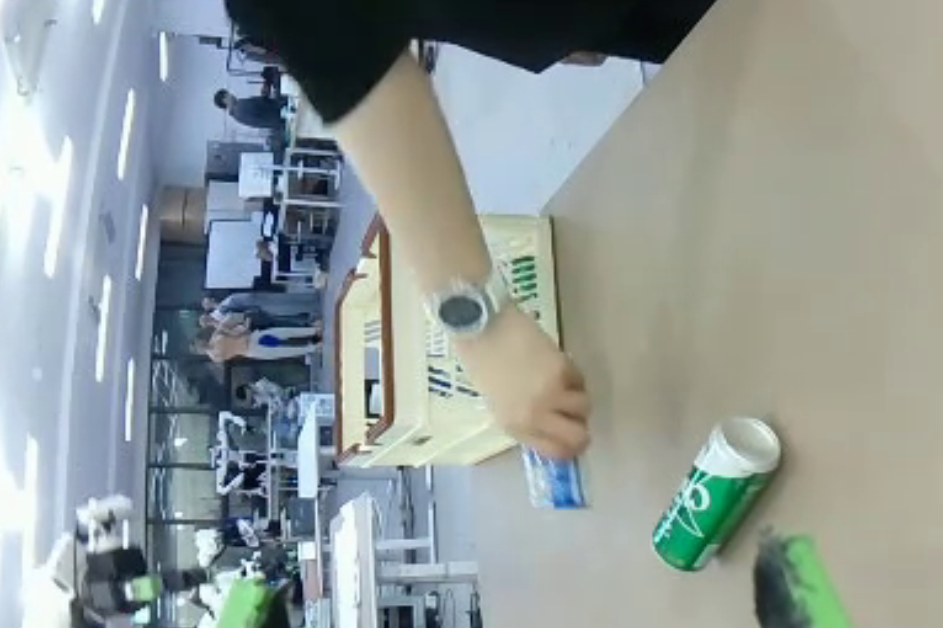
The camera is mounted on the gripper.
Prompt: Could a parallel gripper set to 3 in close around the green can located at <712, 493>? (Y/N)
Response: Y

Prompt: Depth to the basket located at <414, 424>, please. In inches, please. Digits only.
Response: 36.5

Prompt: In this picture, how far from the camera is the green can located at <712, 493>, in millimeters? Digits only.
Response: 609

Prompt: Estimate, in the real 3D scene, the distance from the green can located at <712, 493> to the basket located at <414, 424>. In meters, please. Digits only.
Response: 0.405

